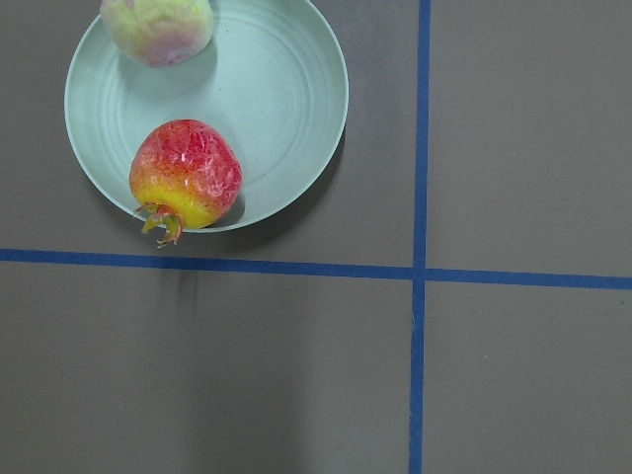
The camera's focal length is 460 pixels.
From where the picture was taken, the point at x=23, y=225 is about 38 centimetres away.
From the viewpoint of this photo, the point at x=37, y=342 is 37 centimetres away.
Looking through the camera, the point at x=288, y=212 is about 38 centimetres away.
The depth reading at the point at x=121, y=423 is 36 centimetres.
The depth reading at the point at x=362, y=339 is 37 centimetres.
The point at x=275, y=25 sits 39 centimetres from the camera.
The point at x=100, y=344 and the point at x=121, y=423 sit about 7 centimetres from each other.
